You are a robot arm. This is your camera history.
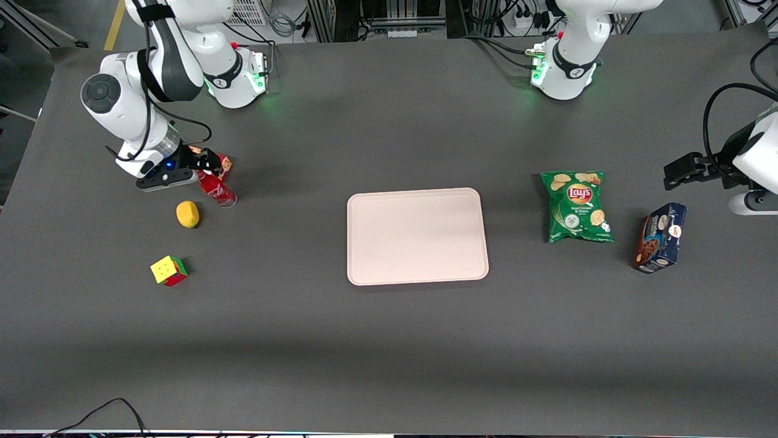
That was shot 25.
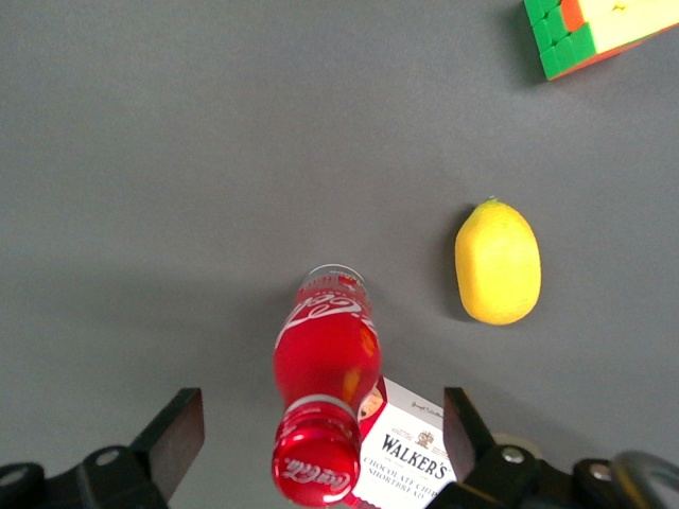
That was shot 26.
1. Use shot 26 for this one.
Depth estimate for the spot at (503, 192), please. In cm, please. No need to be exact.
approximately 29 centimeters
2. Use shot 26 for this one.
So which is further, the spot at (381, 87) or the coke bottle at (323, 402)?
the spot at (381, 87)
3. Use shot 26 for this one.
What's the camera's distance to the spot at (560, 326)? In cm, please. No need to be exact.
approximately 31 centimeters
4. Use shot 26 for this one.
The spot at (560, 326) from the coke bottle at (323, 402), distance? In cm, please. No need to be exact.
approximately 24 centimeters
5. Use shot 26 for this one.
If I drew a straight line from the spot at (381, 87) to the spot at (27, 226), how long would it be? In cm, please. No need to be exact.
approximately 27 centimeters
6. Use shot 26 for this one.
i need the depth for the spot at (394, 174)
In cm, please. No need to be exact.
approximately 29 centimeters
